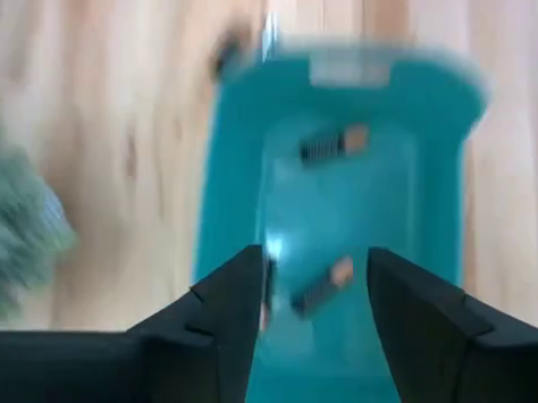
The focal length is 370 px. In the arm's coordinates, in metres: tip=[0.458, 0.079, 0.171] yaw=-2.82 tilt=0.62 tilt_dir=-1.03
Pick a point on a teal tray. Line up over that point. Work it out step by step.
Teal tray: pixel (377, 199)
Going straight down, the gripper lands at: (332, 283)
Error right in the image ≈ 0.034 m
Error up in the image ≈ 0.058 m
Image right, in the arm's axes = (cos(yaw), sin(yaw)) = (cos(-2.82), sin(-2.82)) = (-0.949, -0.316)
Image up, in the arm's axes = (-sin(yaw), cos(yaw)) = (0.316, -0.949)
Move = error right × image right + error up × image up = 0.034 × (-0.949, -0.316) + 0.058 × (0.316, -0.949) = (-0.014, -0.066) m
Goal = tip + move = (0.458, 0.079) + (-0.014, -0.066) = (0.444, 0.013) m
Distance to move = √((-0.014)² + (-0.066)²) = 0.067 m
Lined up already (within 0.02 m)? 0.067 ≥ 0.02, so no
